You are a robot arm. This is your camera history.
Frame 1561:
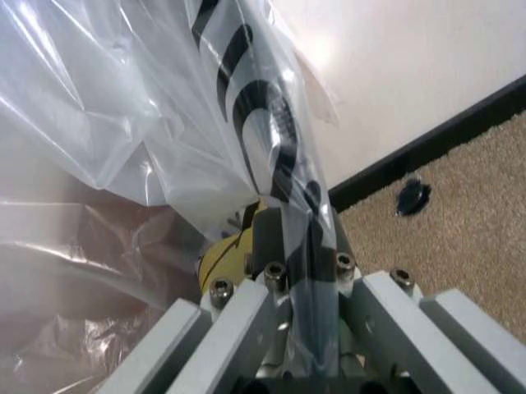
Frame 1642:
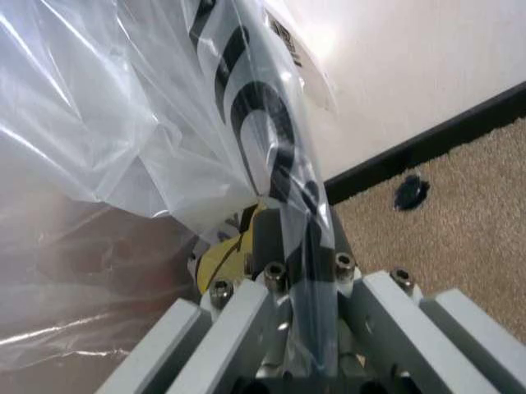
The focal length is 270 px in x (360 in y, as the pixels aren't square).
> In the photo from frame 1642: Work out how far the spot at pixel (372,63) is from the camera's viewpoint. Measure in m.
Depth: 0.379 meters.
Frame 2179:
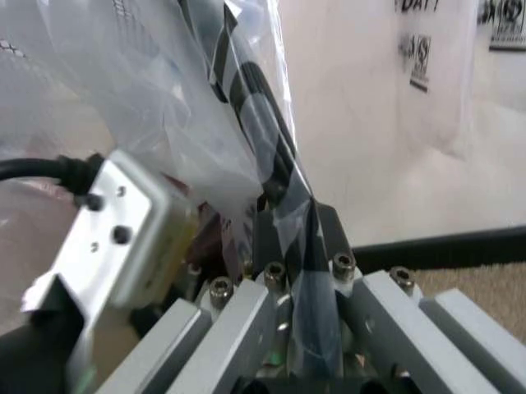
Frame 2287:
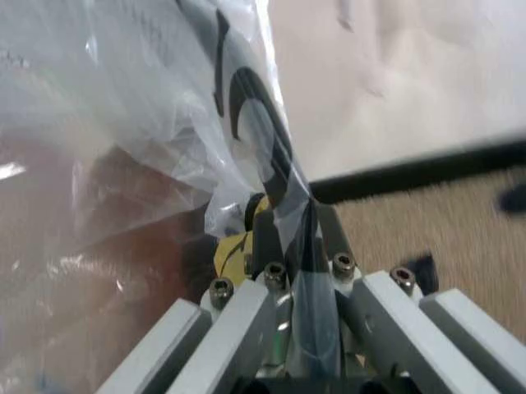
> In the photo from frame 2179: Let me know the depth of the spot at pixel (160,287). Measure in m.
The depth is 0.114 meters.
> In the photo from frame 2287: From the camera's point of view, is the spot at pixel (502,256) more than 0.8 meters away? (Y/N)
N
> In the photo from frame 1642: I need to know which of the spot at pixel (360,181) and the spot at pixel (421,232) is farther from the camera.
The more distant is the spot at pixel (360,181).
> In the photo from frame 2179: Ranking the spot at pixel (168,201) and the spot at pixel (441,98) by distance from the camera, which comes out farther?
That's the spot at pixel (441,98).
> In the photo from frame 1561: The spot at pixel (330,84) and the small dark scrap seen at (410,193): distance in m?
About 0.203 meters, straight-line.
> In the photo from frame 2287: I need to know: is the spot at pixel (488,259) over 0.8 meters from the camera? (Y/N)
N
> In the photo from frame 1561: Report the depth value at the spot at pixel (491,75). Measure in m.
0.379 meters from the camera.
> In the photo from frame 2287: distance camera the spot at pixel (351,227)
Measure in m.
Close to 0.480 meters.
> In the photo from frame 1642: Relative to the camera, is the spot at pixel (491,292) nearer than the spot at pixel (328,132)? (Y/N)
Y
